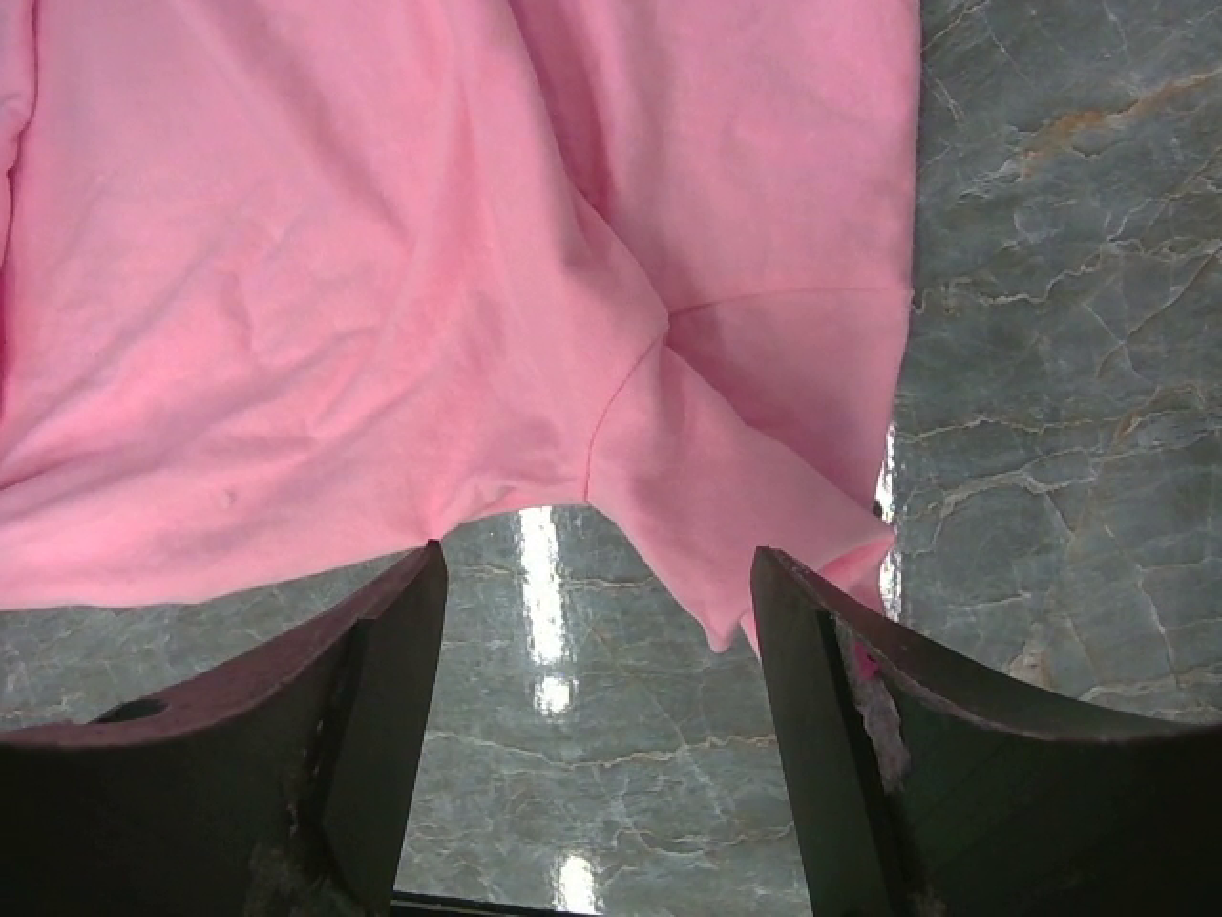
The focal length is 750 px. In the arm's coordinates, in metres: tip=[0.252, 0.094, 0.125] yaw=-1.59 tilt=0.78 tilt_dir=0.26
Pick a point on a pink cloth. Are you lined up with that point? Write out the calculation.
Pink cloth: pixel (371, 276)
Where the gripper would land if it went straight down: (671, 493)
Offset right in the image ≈ -0.114 m
Offset up in the image ≈ 0.072 m
Image right, in the arm's axes = (cos(yaw), sin(yaw)) = (cos(-1.59), sin(-1.59)) = (-0.019, -1.000)
Image up, in the arm's axes = (-sin(yaw), cos(yaw)) = (1.000, -0.019)
Move = offset right × image right + offset up × image up = -0.114 × (-0.019, -1.000) + 0.072 × (1.000, -0.019) = (0.074, 0.113) m
New position = tip + move = (0.252, 0.094) + (0.074, 0.113) = (0.326, 0.207) m
Distance to move = √(0.074² + 0.113²) = 0.135 m
Lined up (within 0.02 m)? 0.135 ≥ 0.02, so no
